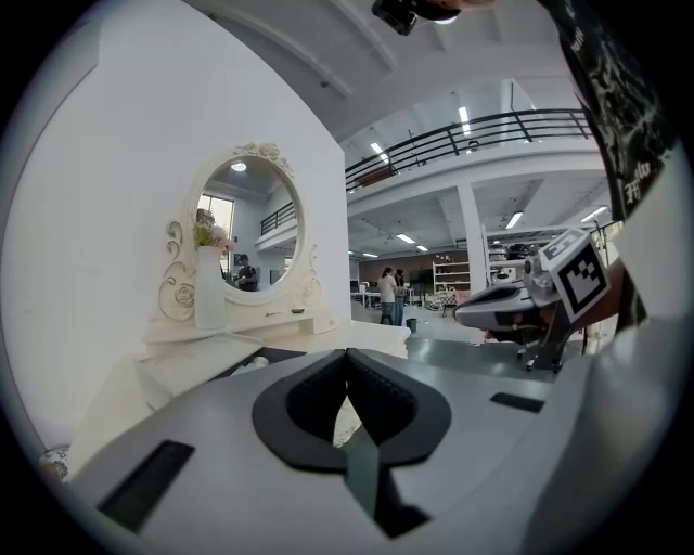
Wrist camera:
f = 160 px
> For the spot at (399, 189) and the spot at (305, 149), which is farther from the camera?
The spot at (399, 189)
> Say whether the spot at (356, 345) is located less than 30 cm from the camera that shot this. True or false?
False
> What's the camera's distance to the spot at (422, 151), in centimeters? Round it.
Around 265 cm
> What depth does the camera see the spot at (405, 182) at, in centimeters? Round it.
Around 254 cm
